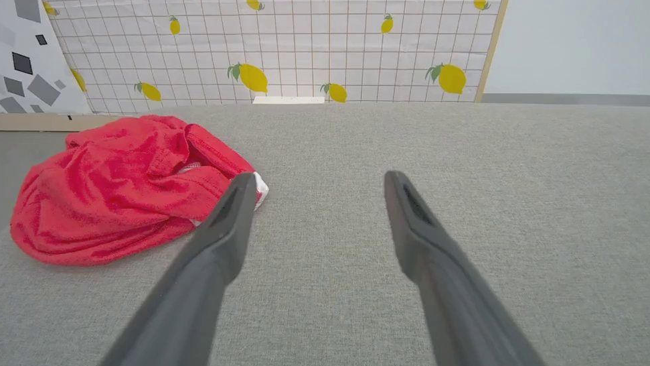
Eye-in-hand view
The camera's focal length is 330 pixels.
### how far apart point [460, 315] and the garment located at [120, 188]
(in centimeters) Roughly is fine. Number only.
28

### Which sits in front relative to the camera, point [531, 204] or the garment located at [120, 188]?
garment located at [120, 188]

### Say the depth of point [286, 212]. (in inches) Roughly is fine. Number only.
12

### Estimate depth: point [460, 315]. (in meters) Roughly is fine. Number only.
0.07

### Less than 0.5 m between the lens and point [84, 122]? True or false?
False.

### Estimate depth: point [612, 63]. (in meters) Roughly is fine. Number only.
1.05

